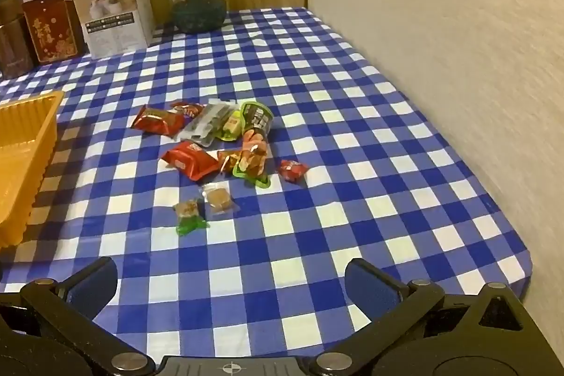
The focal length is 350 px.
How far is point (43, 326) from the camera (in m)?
0.069
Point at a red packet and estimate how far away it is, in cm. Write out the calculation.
Location: (189, 158)
Edge pixels: (173, 147), (210, 173)
Size in pixels = sqrt((210 - 173)^2 + (173 - 147)^2) = 45 px
Real size ≈ 5.2 cm
Distance from the camera = focal length * real size / size in pixels = 350 * 5.2 / 45 = 40.4 cm
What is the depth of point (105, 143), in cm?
46.7
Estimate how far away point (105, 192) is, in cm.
39.4
